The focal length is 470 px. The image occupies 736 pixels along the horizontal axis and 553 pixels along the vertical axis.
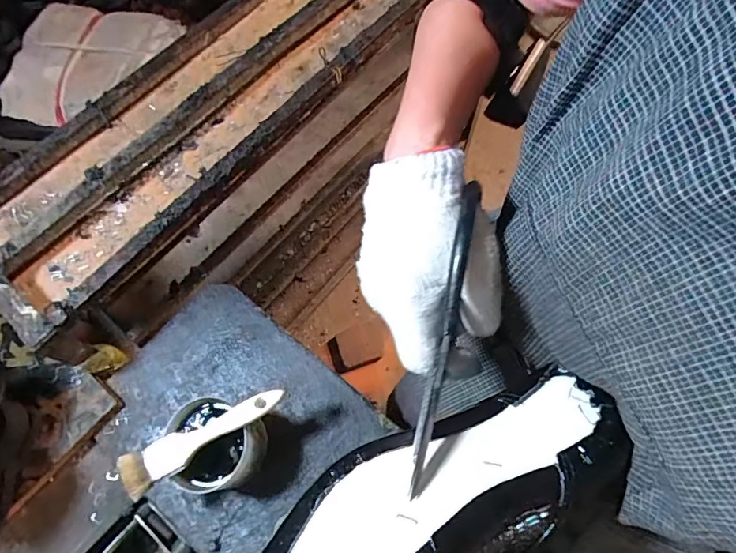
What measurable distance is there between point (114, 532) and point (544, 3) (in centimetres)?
68.9

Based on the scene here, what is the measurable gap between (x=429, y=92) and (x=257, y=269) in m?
1.018

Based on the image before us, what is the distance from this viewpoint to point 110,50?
1077 mm

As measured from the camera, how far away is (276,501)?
527mm

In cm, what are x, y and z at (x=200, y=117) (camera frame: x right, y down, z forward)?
(-22.7, -21.7, 63.7)

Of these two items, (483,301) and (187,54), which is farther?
(187,54)

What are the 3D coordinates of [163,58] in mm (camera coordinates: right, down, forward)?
(-281, -300, 643)

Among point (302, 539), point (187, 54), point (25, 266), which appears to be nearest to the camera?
point (302, 539)

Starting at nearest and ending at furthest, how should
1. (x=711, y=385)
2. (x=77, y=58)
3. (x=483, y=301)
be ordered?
(x=711, y=385) → (x=483, y=301) → (x=77, y=58)

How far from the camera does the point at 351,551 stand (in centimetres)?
23.0

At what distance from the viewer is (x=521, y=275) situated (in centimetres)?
27.3

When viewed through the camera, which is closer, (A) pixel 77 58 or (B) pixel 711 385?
(B) pixel 711 385

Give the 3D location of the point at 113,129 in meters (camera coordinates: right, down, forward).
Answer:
(-0.343, -0.198, 0.629)

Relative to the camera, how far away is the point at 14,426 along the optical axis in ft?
1.755

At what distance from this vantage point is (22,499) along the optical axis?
1.744 feet

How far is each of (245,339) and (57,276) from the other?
0.232 meters

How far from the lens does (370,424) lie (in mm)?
562

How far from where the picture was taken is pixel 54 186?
0.598 metres

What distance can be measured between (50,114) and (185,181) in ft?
2.618

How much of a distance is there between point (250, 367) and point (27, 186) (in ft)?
1.188

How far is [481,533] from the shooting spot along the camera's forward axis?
240 mm

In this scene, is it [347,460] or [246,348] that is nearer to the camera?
[347,460]

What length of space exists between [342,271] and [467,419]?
0.977 metres
